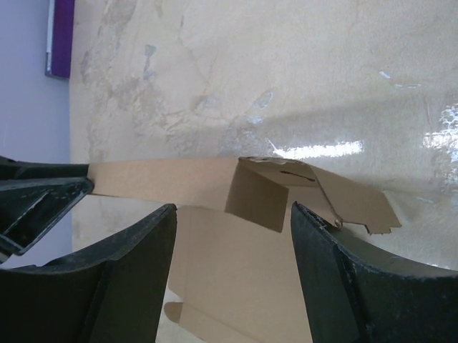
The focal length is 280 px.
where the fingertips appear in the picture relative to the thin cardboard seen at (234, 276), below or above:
Above.
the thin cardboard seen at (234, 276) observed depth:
12.6 inches.
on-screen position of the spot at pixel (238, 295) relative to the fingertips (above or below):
Below.
